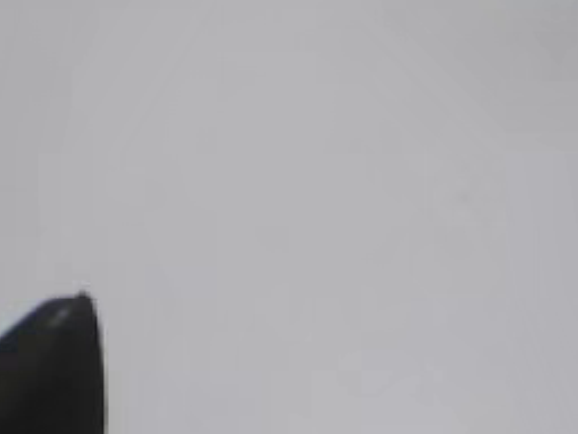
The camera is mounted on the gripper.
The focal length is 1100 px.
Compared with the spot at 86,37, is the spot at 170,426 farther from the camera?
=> no
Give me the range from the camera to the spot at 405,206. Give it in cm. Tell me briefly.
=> About 42.2cm.
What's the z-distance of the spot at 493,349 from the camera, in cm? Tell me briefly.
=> Its depth is about 38.2cm.
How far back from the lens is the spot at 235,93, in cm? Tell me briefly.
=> About 46.6cm.
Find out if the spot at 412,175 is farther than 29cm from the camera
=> yes
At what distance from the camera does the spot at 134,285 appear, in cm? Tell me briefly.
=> Looks like 41.3cm.
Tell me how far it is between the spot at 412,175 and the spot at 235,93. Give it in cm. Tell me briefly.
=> That's roughly 8.7cm.
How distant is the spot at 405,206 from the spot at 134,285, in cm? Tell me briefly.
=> I get 10.4cm.
